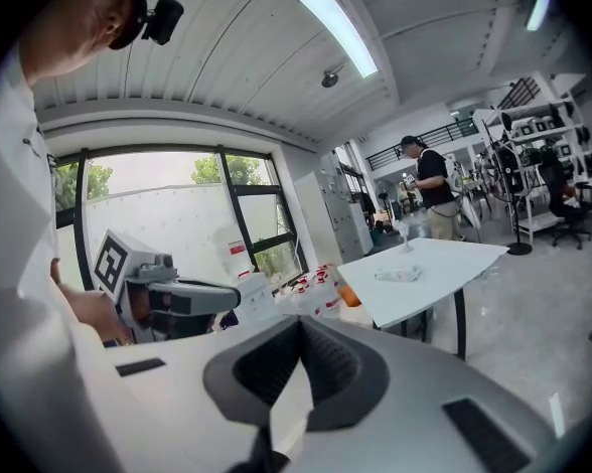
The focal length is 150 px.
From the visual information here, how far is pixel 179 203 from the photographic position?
1448mm

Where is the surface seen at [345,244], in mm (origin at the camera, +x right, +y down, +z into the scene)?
(766, 115, 2254)

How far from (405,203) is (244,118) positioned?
22.249 feet

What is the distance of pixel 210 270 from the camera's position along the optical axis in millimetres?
1551

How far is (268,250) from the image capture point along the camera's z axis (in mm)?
2209

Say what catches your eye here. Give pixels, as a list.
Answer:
- big window [162, 210]

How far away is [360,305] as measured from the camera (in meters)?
1.378

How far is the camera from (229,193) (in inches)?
72.49

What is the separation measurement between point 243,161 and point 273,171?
21.79 inches

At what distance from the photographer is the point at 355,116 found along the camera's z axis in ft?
7.876

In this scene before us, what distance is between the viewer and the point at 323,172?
2307 millimetres

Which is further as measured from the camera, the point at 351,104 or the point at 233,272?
the point at 351,104

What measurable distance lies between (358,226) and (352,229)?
32.0cm

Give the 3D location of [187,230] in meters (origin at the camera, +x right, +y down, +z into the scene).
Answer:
(-1.188, -0.065, 1.465)

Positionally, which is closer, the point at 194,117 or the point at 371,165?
the point at 194,117

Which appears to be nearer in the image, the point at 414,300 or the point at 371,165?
the point at 414,300

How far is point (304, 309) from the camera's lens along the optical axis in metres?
1.522

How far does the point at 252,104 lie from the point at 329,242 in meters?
2.240
